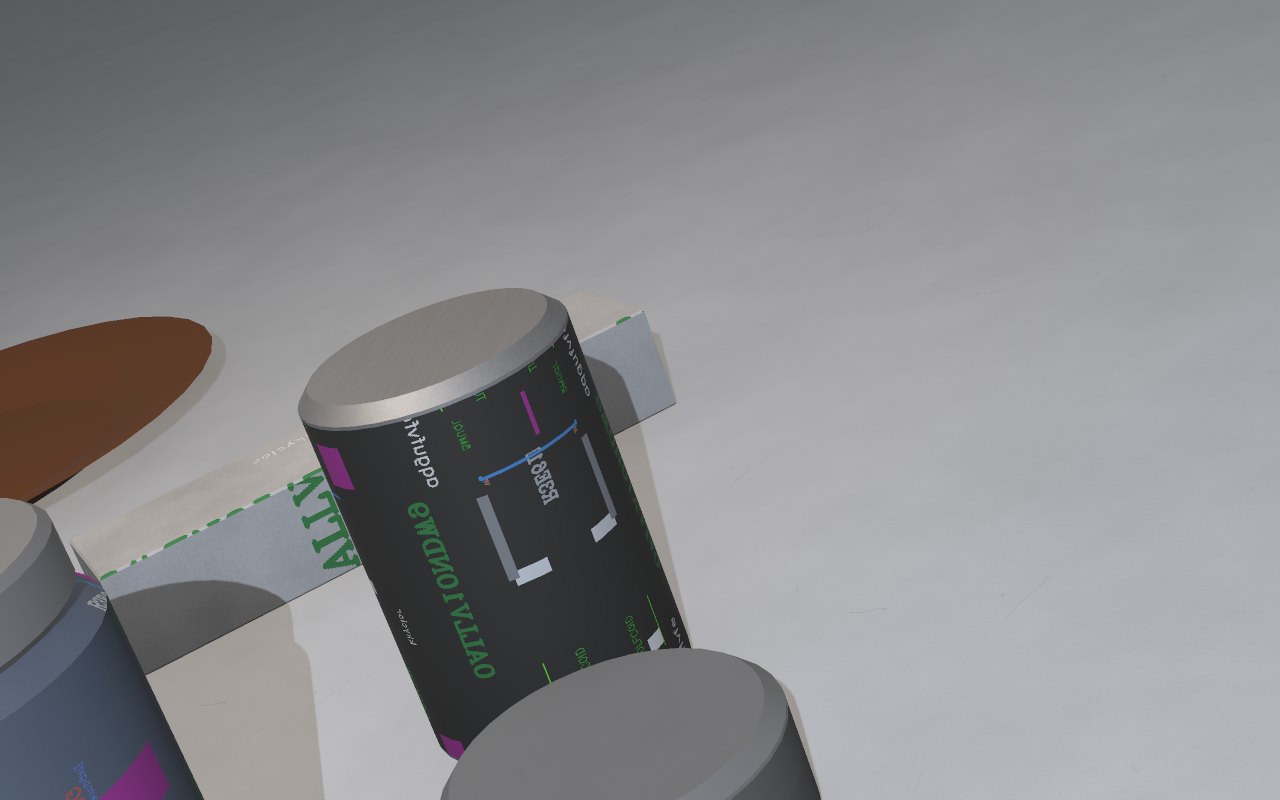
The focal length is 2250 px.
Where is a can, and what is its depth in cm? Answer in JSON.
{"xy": [487, 503], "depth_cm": 55.8}
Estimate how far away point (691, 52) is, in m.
1.277
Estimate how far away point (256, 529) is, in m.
0.736
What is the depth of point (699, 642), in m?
0.625
